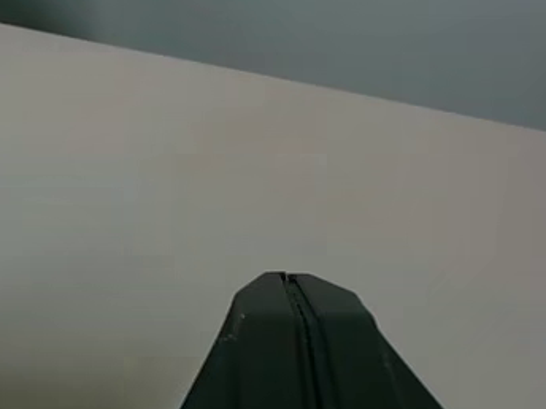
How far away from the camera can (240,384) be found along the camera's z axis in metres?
0.065

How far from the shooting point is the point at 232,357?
0.227 feet

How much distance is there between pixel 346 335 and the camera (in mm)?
73

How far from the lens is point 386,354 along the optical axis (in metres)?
0.071
